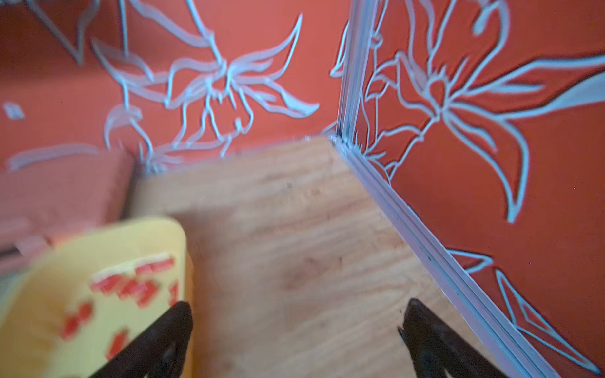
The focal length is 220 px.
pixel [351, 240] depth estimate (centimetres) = 34
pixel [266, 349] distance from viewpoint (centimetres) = 24
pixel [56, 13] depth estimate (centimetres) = 31
